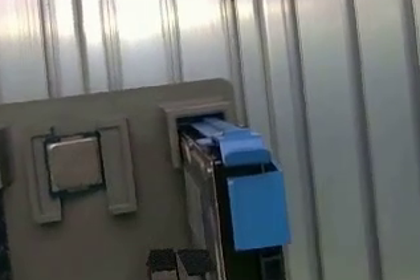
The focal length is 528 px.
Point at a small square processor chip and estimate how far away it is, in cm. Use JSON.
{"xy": [74, 161], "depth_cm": 32.7}
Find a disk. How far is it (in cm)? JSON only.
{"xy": [249, 191], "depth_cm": 18.8}
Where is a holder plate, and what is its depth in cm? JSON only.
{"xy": [66, 279], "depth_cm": 33.5}
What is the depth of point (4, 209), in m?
0.34
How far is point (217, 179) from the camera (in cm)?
19.2
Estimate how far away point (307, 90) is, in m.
0.35
